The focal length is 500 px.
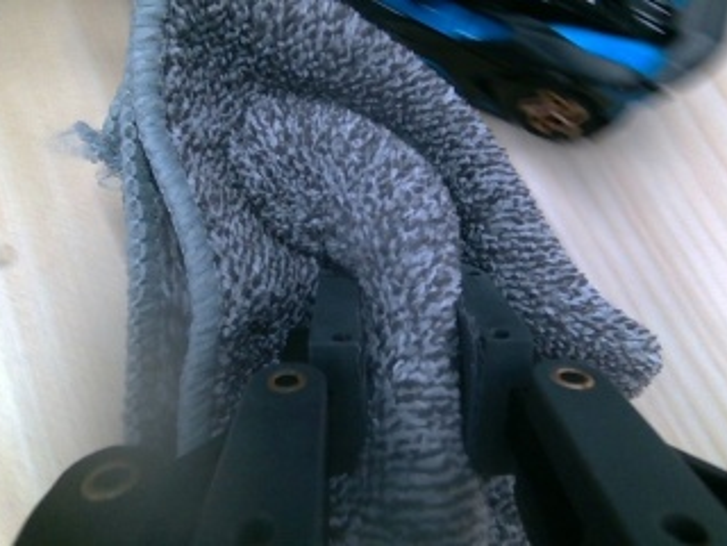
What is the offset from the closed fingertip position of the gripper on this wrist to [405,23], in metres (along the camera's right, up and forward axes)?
(0.004, 0.073, 0.018)

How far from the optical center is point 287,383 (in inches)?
2.56

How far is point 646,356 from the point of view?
3.46 inches

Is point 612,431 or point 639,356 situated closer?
point 612,431

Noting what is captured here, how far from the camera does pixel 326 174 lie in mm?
82

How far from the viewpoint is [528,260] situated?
8.6 cm

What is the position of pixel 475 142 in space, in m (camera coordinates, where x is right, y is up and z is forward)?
(0.020, 0.023, 0.088)

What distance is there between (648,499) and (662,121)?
0.475ft

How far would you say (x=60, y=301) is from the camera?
0.413 feet

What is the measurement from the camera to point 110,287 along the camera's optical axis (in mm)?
128

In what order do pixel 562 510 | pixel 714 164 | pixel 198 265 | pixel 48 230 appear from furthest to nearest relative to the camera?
pixel 714 164 > pixel 48 230 > pixel 198 265 > pixel 562 510

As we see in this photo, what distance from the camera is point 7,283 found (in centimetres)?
12.6

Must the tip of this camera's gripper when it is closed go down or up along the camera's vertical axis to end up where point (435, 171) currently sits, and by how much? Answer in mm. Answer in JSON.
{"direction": "up", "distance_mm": 24}

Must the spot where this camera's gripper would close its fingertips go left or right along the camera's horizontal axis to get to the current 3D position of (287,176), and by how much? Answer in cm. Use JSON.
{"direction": "left", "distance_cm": 2.0}

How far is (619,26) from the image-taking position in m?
0.129

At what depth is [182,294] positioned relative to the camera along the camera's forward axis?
8.6 cm

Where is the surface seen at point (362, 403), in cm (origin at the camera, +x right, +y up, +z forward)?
(0.0, -1.8, 6.7)

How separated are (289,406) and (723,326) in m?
0.136

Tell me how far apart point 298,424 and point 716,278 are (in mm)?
140

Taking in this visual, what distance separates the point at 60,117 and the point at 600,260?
16.0cm

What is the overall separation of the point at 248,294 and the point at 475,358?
0.037 metres

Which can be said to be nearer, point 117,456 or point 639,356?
point 117,456

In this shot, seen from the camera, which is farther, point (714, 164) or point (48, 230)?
point (714, 164)

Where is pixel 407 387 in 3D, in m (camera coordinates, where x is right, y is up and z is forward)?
(0.006, -0.016, 0.069)

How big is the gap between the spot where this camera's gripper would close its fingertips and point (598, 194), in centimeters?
7.7

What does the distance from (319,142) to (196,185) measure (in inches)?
0.84

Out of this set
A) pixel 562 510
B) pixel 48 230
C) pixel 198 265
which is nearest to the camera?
pixel 562 510
